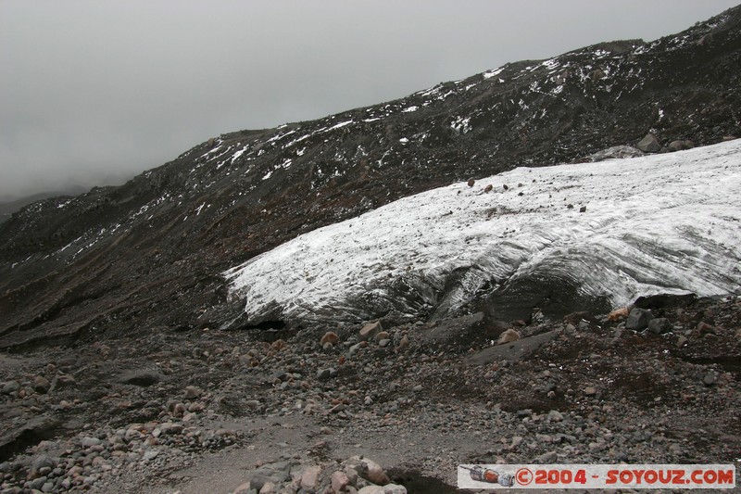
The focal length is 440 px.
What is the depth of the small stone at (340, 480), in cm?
668.0
